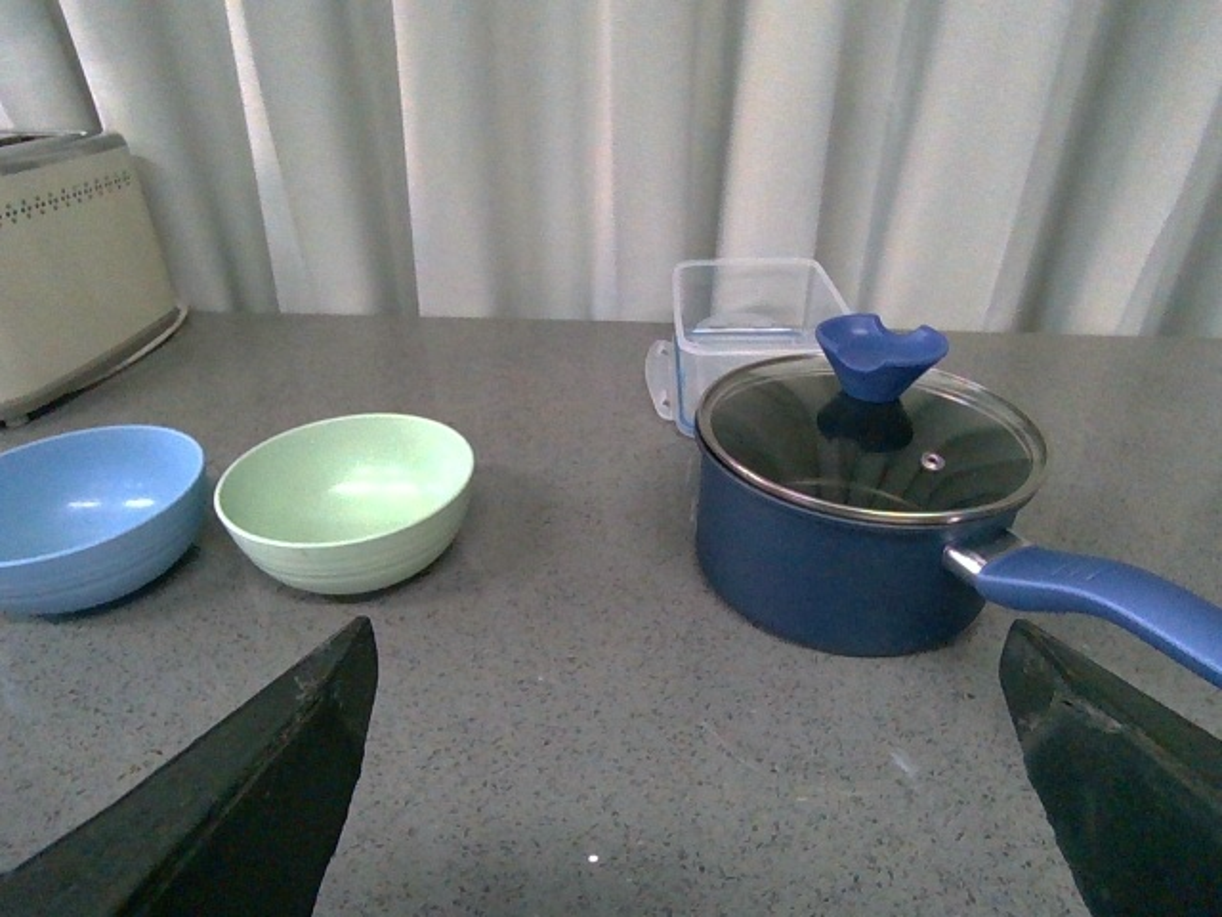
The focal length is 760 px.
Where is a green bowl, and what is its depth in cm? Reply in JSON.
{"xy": [346, 505], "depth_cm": 46.1}
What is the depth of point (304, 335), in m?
0.744
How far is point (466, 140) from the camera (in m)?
0.685
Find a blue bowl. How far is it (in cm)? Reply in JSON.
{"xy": [104, 505], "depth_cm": 45.4}
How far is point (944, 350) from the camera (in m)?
0.343
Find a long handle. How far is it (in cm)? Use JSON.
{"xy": [1016, 574], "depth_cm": 29.9}
